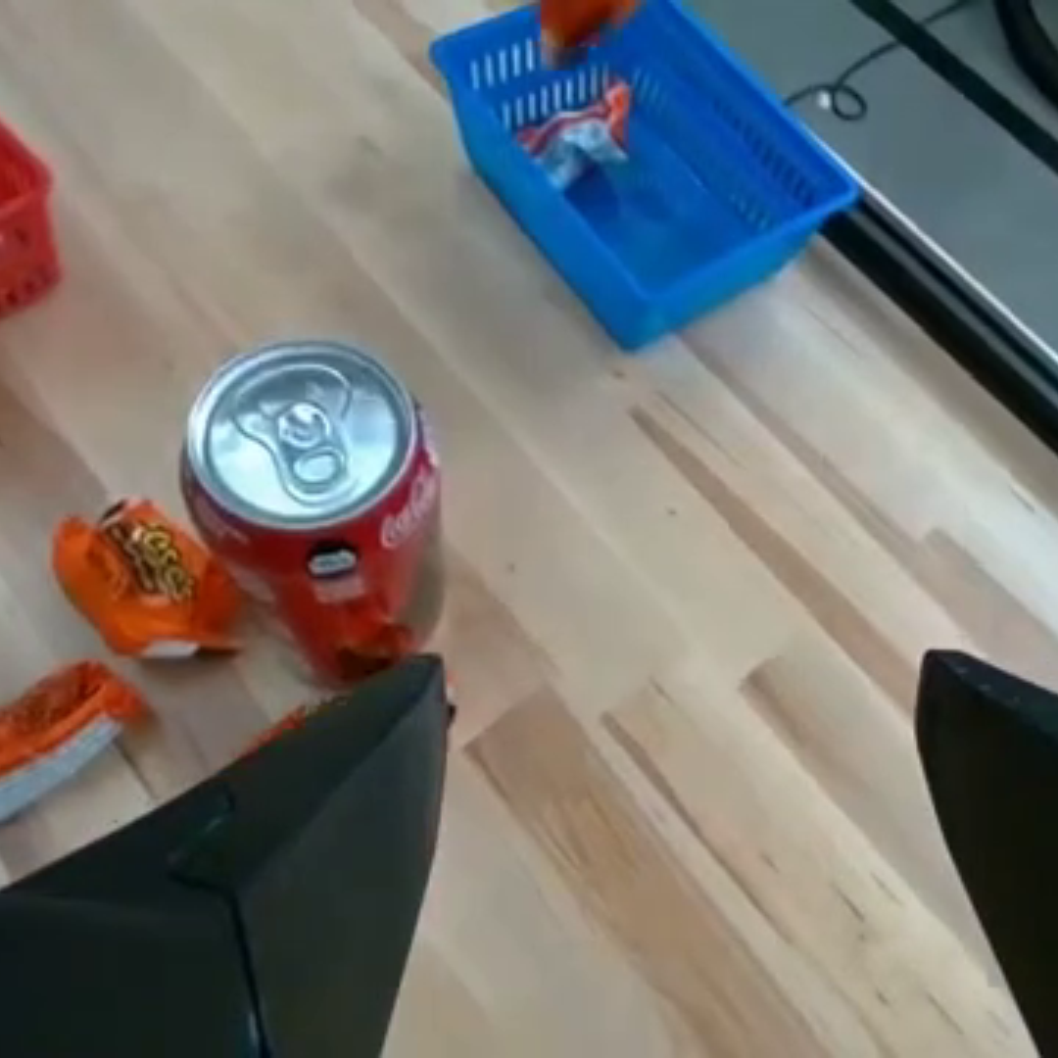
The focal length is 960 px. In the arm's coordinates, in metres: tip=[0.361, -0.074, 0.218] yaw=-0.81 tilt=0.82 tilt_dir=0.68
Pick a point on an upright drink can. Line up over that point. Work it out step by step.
Upright drink can: at (312, 506)
Spot straight below the gripper: (574, 893)
Offset right in the picture ≈ -0.072 m
Offset up in the picture ≈ 0.073 m
Picture right, in the arm's axes = (cos(yaw), sin(yaw)) = (cos(-0.81), sin(-0.81)) = (0.689, -0.724)
Picture up, in the arm's axes = (-sin(yaw), cos(yaw)) = (0.724, 0.689)
Move = offset right × picture right + offset up × picture up = -0.072 × (0.689, -0.724) + 0.073 × (0.724, 0.689) = (0.003, 0.102) m
New position = tip + move = (0.361, -0.074) + (0.003, 0.102) = (0.364, 0.028) m
Distance to move = √(0.003² + 0.102²) = 0.102 m
Lined up already (within 0.02 m)? 0.102 ≥ 0.02, so no
